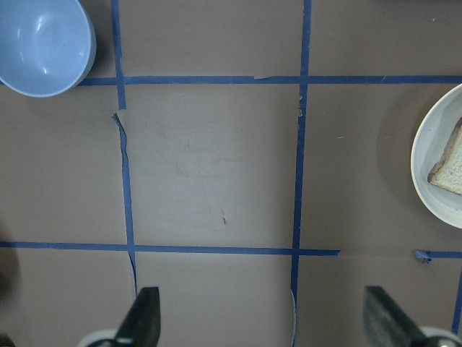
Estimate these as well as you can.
If this photo were rotated a quarter turn clockwise, which part would the bread at (445, 175) end up in, bottom or top?
Answer: Bottom.
If the bread at (445, 175) were dragged vertically to the bottom of the photo, would the bottom-right quarter contain it?
Answer: Yes.
Is it true that the part of the plate at (443, 202) is anywhere but the left half of the image?
Answer: Yes.
